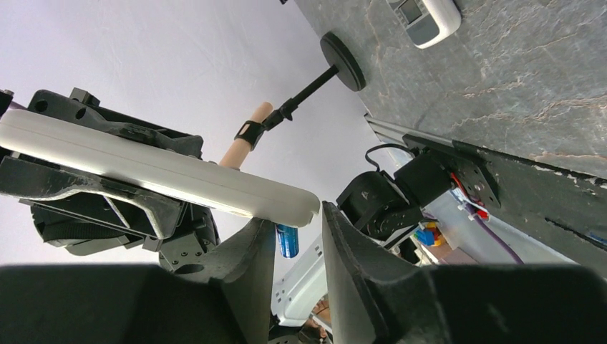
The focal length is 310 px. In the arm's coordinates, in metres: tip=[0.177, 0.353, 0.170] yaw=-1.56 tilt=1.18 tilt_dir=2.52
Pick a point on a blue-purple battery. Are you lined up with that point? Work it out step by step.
Blue-purple battery: pixel (289, 247)
Going straight down, the gripper lands at: (597, 2)
Error right in the picture ≈ 0.014 m (measured in the arm's xy plane; from this camera angle, the point appears left of the landing spot)
Error up in the picture ≈ 0.000 m
Picture right, in the arm's axes = (cos(yaw), sin(yaw)) = (cos(-1.56), sin(-1.56)) = (0.011, -1.000)
Picture up, in the arm's axes = (-sin(yaw), cos(yaw)) = (1.000, 0.011)
Move = error right × picture right + error up × picture up = 0.014 × (0.011, -1.000) + 0.000 × (1.000, 0.011) = (0.000, -0.014) m
Target = tip + move = (0.177, 0.353) + (0.000, -0.014) = (0.177, 0.339) m
Length of the move = √(0.000² + (-0.014)²) = 0.014 m
Lined up (within 0.02 m)? 0.014 < 0.02, so yes
